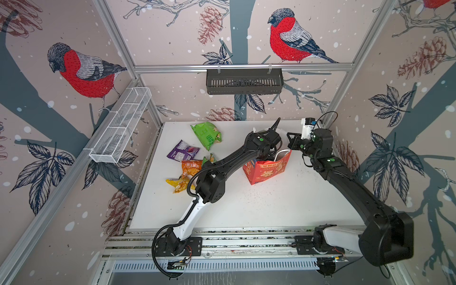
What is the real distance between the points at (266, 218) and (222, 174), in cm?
42.8
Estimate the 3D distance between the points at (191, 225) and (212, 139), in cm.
51.7
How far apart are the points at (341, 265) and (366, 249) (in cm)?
36.4
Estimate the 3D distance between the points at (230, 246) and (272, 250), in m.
0.178
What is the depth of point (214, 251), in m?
0.735
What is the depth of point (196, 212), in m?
0.605
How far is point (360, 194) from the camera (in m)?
0.475
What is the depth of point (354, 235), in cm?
49.7
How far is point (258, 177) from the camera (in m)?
0.847
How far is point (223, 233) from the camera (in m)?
0.804
